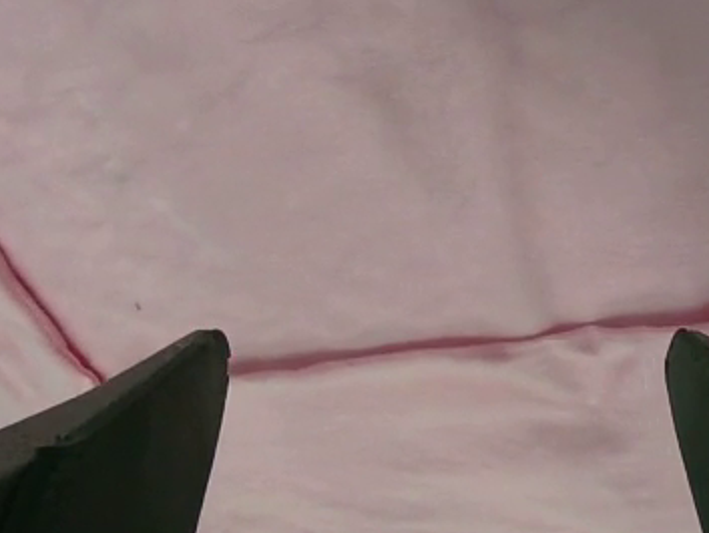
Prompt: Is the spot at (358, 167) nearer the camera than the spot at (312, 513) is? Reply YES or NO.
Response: YES

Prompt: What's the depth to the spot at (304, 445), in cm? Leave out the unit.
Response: 33.2

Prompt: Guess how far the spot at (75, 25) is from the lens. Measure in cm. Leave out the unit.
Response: 25.6

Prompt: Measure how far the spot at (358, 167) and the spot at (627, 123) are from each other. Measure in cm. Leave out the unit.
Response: 8.2

